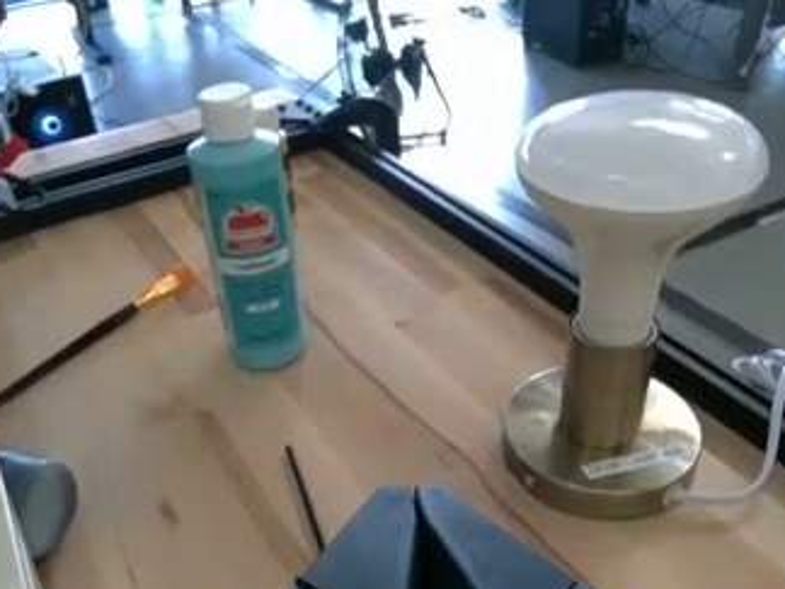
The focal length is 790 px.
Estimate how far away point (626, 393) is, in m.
0.365
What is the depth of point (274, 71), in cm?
348.4
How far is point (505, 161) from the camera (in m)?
2.639
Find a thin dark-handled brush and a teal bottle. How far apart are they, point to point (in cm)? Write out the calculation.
Thin dark-handled brush: at (175, 279), depth ≈ 57.5 cm
Teal bottle: at (236, 153), depth ≈ 40.6 cm
Offset across the image ≈ 8.0 cm
Depth offset = 57.5 − 40.6 = 16.9 cm
Total distance = √(offset across the image² + depth offset²) = √(8.0² + 16.9²) = 18.7 cm
